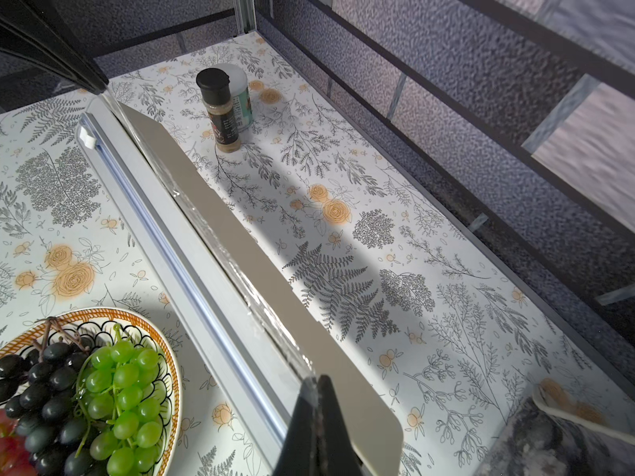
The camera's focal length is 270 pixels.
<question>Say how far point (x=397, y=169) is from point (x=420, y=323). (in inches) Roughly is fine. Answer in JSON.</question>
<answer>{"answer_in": 9}</answer>
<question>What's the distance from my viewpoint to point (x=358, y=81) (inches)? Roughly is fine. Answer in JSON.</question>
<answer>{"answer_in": 18}</answer>
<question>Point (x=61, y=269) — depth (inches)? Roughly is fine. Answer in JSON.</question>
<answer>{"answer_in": 13}</answer>
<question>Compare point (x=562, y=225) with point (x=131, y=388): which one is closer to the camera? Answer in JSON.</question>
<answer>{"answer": "point (x=131, y=388)"}</answer>
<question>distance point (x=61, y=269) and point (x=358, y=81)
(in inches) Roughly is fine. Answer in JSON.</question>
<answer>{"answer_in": 20}</answer>
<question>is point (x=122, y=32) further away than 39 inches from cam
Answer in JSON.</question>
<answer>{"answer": false}</answer>
